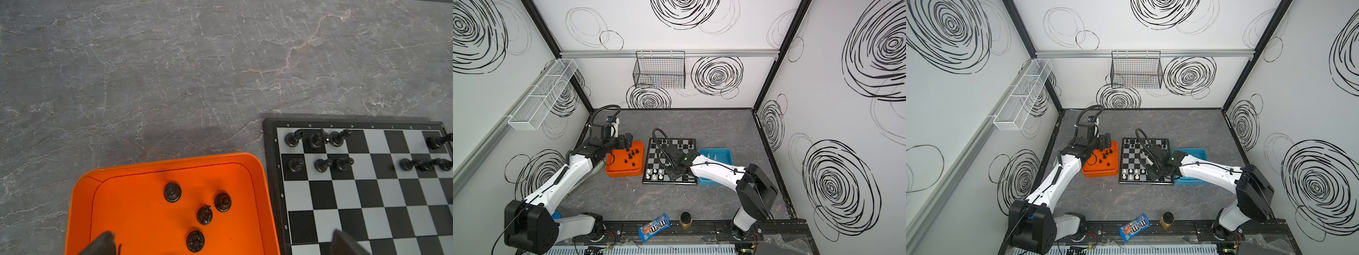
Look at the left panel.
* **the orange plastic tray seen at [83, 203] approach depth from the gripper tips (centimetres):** 10.4
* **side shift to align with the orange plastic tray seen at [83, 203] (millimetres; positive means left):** 137
